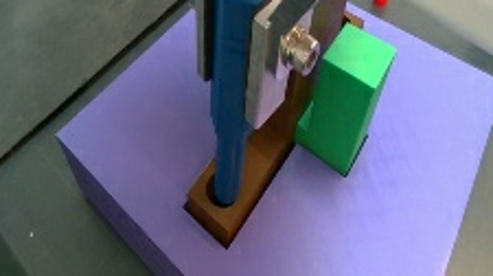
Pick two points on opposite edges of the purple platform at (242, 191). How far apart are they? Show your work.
Actual span ~ 24.4 cm
Edge pixels: (60, 133), (448, 258)
Apparent span = sqrt((448 - 60)**2 + (258 - 133)**2) = 408 px
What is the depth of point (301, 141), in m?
0.223
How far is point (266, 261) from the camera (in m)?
0.187
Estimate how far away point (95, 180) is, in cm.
22.1
